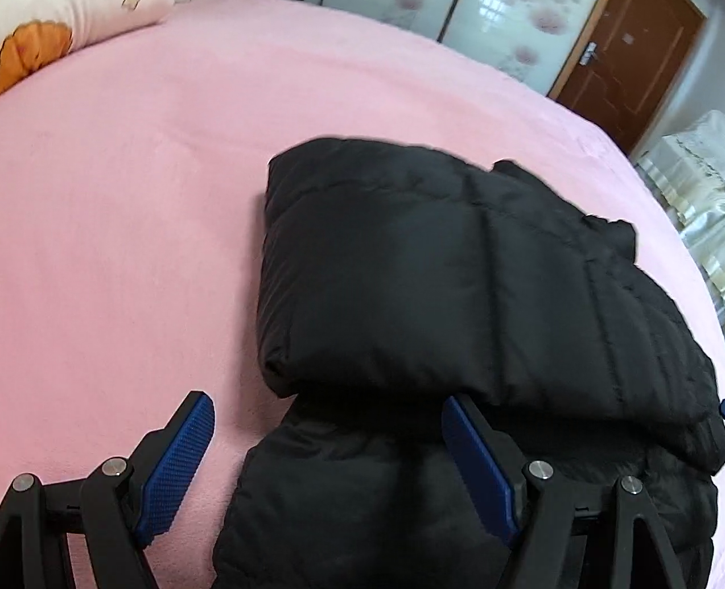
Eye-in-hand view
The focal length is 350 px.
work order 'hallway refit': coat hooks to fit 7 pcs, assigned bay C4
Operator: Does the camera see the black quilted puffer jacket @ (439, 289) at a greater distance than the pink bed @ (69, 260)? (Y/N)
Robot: N
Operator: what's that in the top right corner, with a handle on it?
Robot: a brown door
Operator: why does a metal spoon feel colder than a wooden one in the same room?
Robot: metal conducts heat away from your hand faster than wood does.
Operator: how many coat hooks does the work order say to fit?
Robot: the work order says to fit 7 pcs.
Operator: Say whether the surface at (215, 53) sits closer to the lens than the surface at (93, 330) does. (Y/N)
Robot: N
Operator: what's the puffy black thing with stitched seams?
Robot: a folded puffer jacket
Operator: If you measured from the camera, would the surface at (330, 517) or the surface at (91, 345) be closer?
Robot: the surface at (330, 517)
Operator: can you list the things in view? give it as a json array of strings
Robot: ["black puffer jacket", "pink bed sheet", "white pillow with orange print", "brown door", "gripper fingers with blue pads"]
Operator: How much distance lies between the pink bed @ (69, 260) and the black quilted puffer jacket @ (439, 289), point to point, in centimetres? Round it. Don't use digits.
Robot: twenty-three centimetres
